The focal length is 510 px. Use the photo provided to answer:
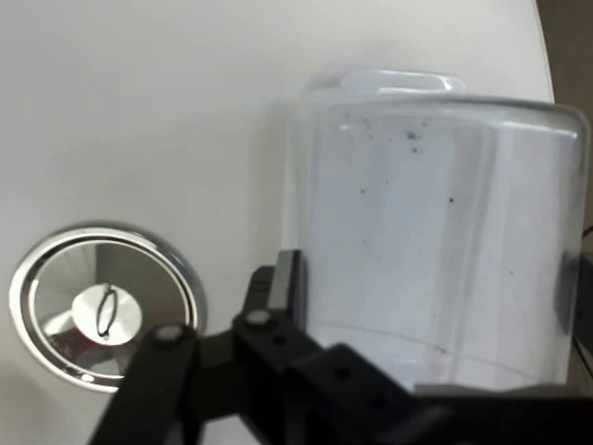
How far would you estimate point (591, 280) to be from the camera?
0.137 metres

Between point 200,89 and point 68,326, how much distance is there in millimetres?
147

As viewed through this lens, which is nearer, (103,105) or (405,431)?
(405,431)

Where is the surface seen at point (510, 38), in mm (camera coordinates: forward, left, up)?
(232, -100, 86)

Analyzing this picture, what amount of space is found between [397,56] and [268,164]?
0.265 feet

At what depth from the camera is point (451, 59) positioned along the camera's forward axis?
0.236 metres

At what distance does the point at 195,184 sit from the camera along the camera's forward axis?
26.1cm

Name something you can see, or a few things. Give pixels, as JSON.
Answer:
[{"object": "clear bowl", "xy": [444, 200]}]

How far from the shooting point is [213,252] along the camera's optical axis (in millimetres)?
273

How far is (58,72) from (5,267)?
10.6 cm

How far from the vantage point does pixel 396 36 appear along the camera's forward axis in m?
0.235

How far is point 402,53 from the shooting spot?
0.776ft

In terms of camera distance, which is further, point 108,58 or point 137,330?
point 137,330

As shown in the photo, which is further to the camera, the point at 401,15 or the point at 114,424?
the point at 401,15

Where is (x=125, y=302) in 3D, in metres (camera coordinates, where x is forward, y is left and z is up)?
(0.280, 0.090, -0.042)

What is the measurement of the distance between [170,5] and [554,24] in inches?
37.33

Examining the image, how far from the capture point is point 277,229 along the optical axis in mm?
267

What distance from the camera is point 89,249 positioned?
0.887ft
